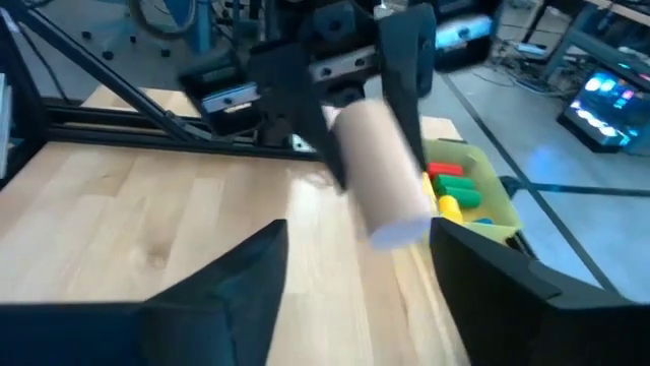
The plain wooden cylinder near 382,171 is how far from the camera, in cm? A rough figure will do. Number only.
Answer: 13
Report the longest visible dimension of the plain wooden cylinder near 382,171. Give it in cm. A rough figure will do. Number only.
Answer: 7
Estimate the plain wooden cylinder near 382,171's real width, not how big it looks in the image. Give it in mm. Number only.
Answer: 29
